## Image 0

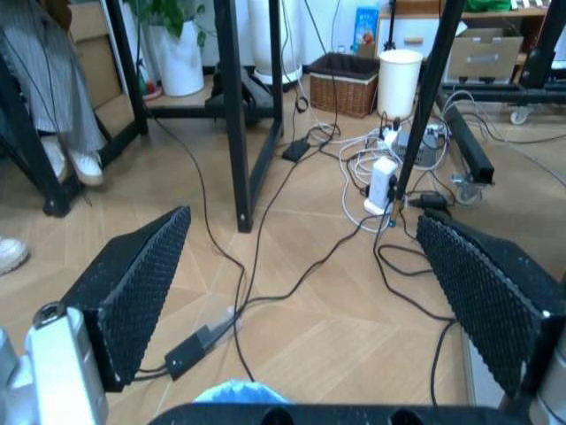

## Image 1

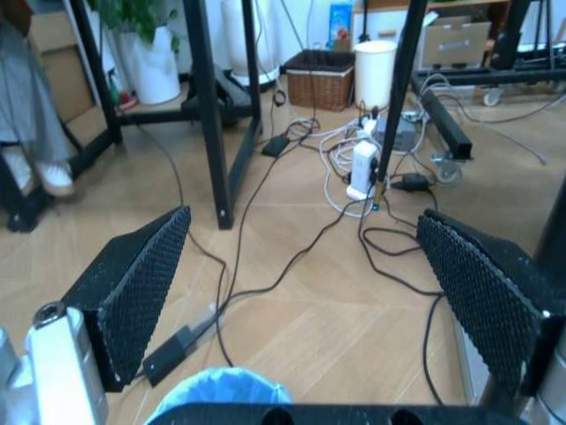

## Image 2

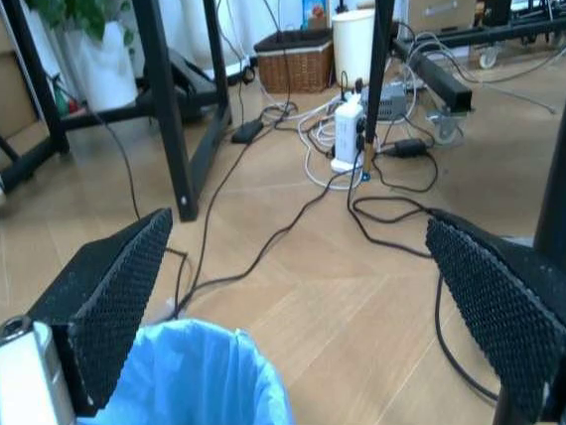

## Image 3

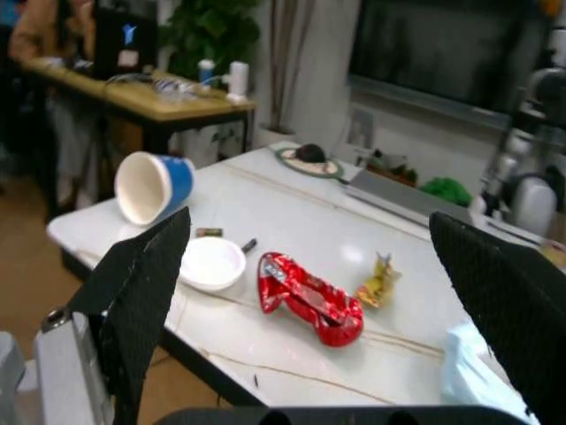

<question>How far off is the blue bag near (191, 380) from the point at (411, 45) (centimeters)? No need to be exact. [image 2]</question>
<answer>161</answer>
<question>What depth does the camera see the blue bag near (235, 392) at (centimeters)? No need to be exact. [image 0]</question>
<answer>47</answer>
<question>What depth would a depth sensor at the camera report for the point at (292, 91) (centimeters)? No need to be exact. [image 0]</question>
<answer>217</answer>
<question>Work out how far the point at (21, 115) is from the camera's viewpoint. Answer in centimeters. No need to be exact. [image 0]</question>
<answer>109</answer>
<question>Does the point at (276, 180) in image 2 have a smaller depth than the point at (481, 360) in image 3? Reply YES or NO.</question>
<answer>NO.</answer>
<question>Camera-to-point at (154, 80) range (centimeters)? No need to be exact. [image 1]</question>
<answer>212</answer>
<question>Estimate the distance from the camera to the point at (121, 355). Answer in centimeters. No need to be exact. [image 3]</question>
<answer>7</answer>
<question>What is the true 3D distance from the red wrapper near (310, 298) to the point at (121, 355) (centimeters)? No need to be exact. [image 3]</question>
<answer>26</answer>
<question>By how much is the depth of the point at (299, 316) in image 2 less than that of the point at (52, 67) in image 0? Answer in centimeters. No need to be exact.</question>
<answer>41</answer>
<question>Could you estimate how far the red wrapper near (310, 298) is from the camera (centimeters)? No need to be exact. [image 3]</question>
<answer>32</answer>
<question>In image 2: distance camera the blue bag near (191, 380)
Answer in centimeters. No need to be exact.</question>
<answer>37</answer>
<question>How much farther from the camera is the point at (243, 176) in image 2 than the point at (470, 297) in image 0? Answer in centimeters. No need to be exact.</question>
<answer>107</answer>
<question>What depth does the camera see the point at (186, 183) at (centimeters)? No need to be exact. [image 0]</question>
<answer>140</answer>
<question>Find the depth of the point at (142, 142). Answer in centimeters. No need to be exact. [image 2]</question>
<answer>159</answer>
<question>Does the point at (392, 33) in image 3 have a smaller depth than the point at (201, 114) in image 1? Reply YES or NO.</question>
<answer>NO.</answer>
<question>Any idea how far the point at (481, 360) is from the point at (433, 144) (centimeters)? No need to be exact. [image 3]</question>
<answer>227</answer>
